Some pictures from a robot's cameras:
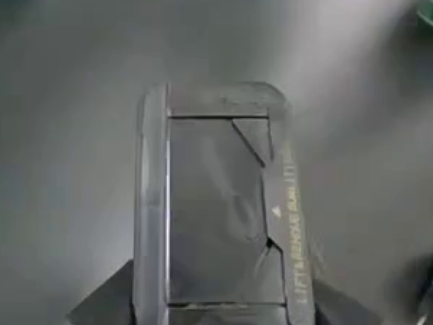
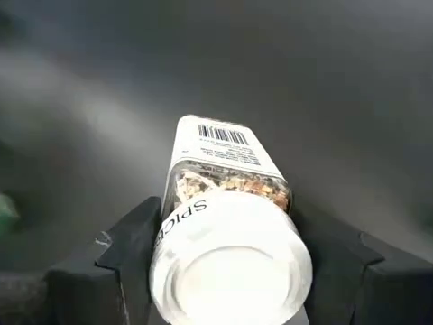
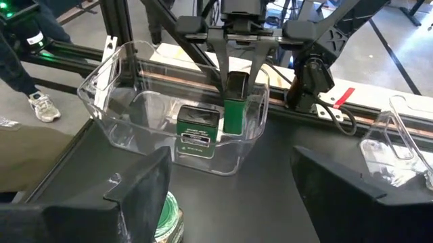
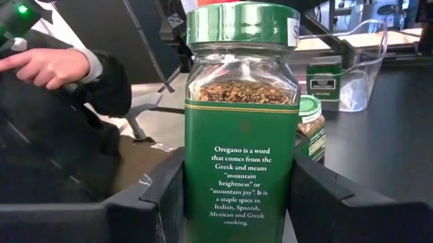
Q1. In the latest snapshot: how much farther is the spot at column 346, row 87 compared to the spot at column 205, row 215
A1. 11.9 in

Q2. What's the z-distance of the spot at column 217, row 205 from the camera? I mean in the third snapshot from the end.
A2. 3.1 in

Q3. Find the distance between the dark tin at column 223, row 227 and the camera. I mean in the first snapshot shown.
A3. 3.3 in

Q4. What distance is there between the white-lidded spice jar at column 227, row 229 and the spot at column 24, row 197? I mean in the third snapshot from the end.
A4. 15.1 in

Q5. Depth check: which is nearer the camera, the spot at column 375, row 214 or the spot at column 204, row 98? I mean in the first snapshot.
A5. the spot at column 204, row 98

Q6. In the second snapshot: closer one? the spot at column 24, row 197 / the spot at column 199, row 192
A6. the spot at column 199, row 192

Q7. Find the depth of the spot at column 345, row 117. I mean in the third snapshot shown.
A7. 17.0 in

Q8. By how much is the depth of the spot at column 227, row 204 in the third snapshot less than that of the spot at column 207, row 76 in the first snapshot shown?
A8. 4.0 in

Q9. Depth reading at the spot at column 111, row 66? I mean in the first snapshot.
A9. 15.0 in

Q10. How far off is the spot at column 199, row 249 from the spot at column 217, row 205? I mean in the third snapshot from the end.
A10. 0.5 in

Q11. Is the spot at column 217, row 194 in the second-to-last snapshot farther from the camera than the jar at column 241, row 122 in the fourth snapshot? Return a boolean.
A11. true

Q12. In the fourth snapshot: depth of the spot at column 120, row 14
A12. 78.6 in

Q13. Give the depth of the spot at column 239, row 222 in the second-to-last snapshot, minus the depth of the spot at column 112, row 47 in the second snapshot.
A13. -2.1 in

